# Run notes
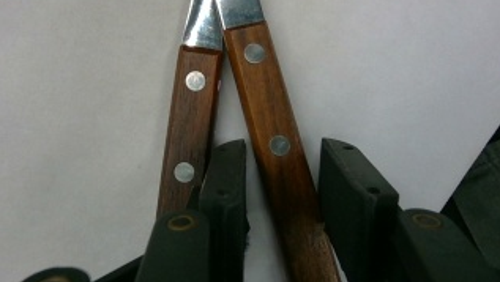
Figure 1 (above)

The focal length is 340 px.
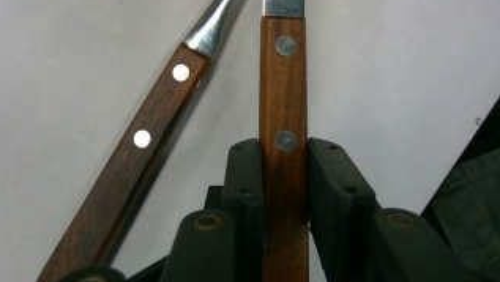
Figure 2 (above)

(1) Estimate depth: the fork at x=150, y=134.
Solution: It's 12.1 centimeters away.
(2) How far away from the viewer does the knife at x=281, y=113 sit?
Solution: 9.0 centimeters.
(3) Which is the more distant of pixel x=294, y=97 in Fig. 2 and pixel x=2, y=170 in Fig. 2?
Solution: pixel x=2, y=170 in Fig. 2
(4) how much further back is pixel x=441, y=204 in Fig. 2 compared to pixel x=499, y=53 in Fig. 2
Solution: Around 6.4 centimeters, I think.
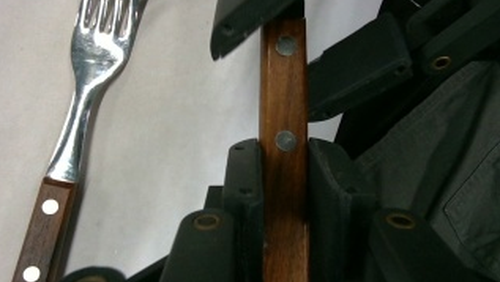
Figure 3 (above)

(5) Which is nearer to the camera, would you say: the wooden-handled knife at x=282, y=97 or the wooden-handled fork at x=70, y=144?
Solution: That's the wooden-handled knife.
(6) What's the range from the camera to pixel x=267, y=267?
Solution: I'd estimate 8.9 centimeters.
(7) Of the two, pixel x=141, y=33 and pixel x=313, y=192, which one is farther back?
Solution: Probably pixel x=141, y=33.
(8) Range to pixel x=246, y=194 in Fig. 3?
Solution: Roughly 7.5 centimeters from the viewpoint.
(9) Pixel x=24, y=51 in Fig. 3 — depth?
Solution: 14.3 centimeters from the camera.
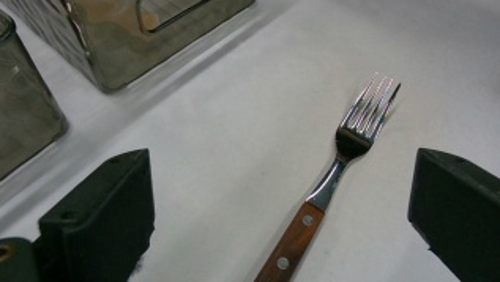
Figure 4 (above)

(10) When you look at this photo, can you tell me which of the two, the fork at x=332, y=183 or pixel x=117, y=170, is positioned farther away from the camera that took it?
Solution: The more distant is the fork at x=332, y=183.
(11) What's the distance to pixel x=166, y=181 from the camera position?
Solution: I'd say 19.5 centimeters.
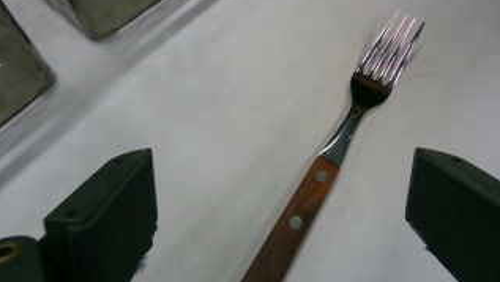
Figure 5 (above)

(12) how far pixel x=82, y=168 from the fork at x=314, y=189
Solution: It comes to 11.4 centimeters.
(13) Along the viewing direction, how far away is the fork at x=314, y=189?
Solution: 16.7 centimeters or so.
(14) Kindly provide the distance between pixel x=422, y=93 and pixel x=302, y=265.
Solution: ~12.5 centimeters
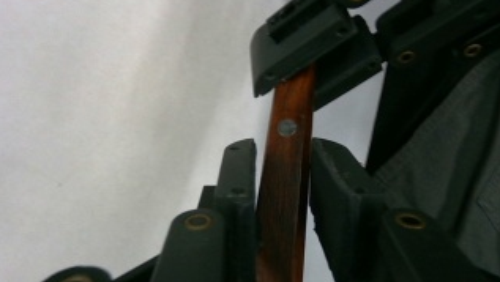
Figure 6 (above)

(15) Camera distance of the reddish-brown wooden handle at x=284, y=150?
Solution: Approximately 9.0 centimeters.
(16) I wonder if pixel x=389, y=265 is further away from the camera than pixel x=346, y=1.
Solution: Nope.
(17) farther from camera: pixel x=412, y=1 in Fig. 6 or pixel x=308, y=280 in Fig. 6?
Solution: My answer is pixel x=308, y=280 in Fig. 6.
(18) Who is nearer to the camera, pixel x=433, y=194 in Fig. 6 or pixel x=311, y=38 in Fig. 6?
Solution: It looks like pixel x=311, y=38 in Fig. 6 is nearer.
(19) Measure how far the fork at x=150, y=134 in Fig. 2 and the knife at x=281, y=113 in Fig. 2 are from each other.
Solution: Roughly 5.4 centimeters.
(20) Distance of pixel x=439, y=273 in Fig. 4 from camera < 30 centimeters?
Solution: Yep.
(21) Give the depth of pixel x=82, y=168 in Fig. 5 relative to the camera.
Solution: Pixel x=82, y=168 in Fig. 5 sits about 16.8 centimeters away.
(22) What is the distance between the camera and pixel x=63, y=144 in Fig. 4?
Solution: Pixel x=63, y=144 in Fig. 4 sits about 20.1 centimeters away.
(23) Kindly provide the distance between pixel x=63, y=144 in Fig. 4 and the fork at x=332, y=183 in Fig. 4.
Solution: Around 16.0 centimeters, point to point.
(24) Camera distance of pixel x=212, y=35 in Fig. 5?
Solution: About 20.8 centimeters.
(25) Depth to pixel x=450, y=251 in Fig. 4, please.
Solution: Roughly 8.3 centimeters from the viewpoint.
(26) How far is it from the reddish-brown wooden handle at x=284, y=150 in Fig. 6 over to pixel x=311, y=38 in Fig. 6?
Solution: approx 3.7 centimeters
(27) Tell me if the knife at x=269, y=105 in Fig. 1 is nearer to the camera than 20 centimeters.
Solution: Yep.
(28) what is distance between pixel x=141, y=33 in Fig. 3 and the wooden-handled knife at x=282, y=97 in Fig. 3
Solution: Looks like 9.4 centimeters.
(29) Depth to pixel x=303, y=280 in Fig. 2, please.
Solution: Its depth is about 8.8 centimeters.
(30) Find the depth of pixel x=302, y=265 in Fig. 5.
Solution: Roughly 15.8 centimeters from the viewpoint.
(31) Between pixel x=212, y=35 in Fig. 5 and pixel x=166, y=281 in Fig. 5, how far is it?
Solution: I get 13.9 centimeters.
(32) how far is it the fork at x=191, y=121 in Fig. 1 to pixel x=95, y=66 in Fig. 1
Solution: My estimate is 3.8 centimeters.
